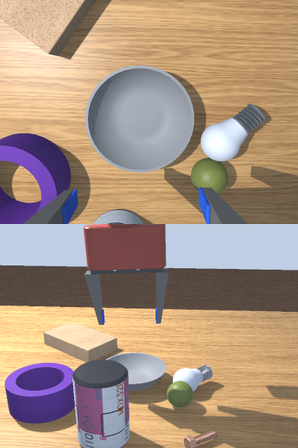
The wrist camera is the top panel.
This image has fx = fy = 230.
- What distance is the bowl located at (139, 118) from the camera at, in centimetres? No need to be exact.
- 27cm
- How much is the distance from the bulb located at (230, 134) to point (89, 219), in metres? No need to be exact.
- 0.21m
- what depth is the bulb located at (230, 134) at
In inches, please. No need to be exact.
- 10in
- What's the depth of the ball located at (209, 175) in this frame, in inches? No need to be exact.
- 10in
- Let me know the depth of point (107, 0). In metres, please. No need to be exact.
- 0.25m
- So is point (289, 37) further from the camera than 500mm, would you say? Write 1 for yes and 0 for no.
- 0
